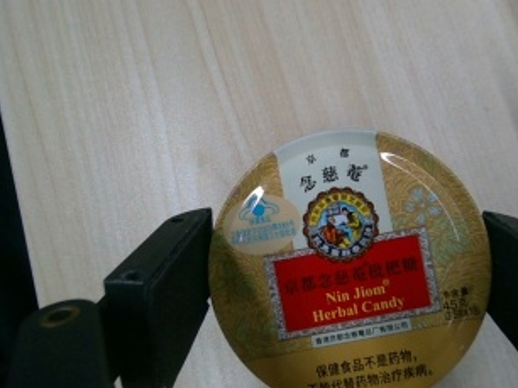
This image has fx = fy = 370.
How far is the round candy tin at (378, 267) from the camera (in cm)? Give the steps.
True size ≈ 6.0 cm
Edge pixels: (210, 267), (490, 267)
Size in pixels = 490 - 210 = 280 px
Depth = focal length × true size / size in pixels = 370 × 6.0 / 280 = 7.9 cm
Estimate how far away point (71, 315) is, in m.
0.06
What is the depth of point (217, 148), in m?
0.13
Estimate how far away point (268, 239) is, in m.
0.08
